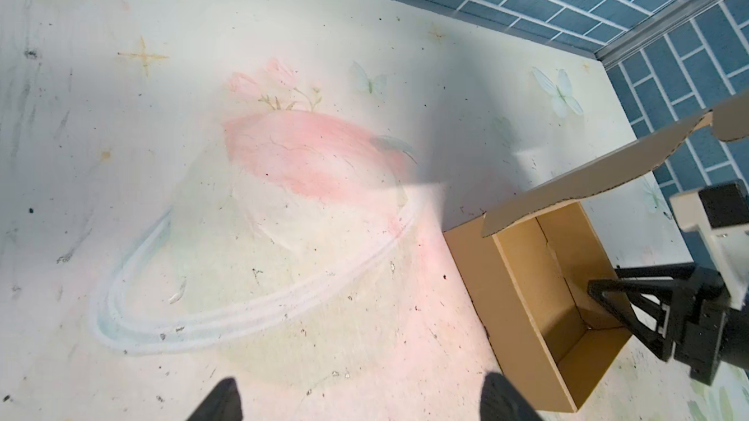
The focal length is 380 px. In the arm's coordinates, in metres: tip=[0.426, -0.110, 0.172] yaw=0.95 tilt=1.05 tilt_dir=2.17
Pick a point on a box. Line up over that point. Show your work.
Box: pixel (528, 253)
Where the gripper would land: (217, 380)
Offset right in the image ≈ 0.299 m
Offset up in the image ≈ 0.111 m
Image right, in the arm's axes = (cos(yaw), sin(yaw)) = (cos(0.95), sin(0.95)) = (0.582, 0.813)
Image up, in the arm's axes = (-sin(yaw), cos(yaw)) = (-0.813, 0.582)
Move = offset right × image right + offset up × image up = 0.299 × (0.582, 0.813) + 0.111 × (-0.813, 0.582) = (0.084, 0.308) m
Target = tip + move = (0.426, -0.110) + (0.084, 0.308) = (0.510, 0.198) m
Distance to move = √(0.084² + 0.308²) = 0.319 m
Already lined up (within 0.02 m)? 0.319 ≥ 0.02, so no
